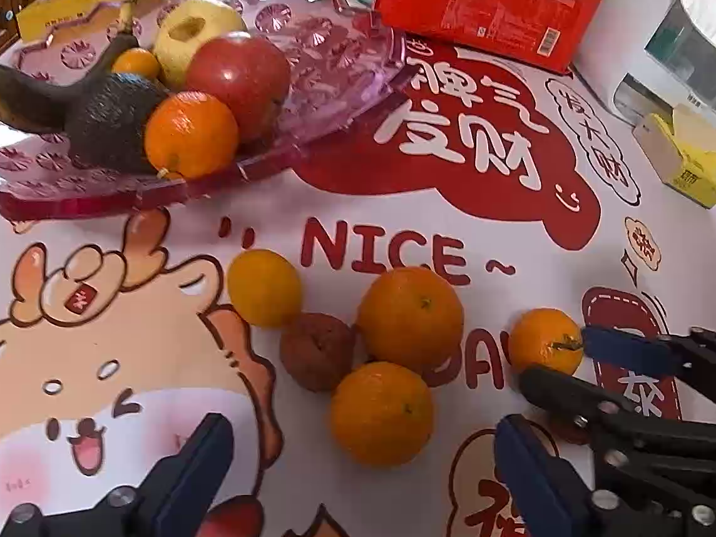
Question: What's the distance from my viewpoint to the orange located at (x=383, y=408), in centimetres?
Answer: 13.2 centimetres

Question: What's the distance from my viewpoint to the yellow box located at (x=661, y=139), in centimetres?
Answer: 33.6 centimetres

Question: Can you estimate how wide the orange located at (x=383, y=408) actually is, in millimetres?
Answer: 38 millimetres

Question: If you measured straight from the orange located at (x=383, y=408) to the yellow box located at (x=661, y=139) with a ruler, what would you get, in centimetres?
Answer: 49.9 centimetres

